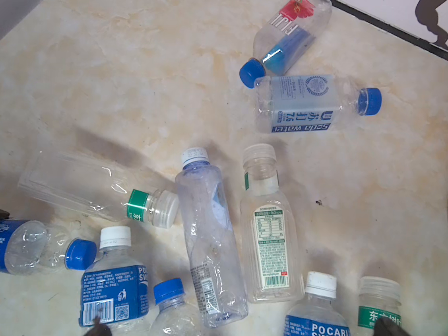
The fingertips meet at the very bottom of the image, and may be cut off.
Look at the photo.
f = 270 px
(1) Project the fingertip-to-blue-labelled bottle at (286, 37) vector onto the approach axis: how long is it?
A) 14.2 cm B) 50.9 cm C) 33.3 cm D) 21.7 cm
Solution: C
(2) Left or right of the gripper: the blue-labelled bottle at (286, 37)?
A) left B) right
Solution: B
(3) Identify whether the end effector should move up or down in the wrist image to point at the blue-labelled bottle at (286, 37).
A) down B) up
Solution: B
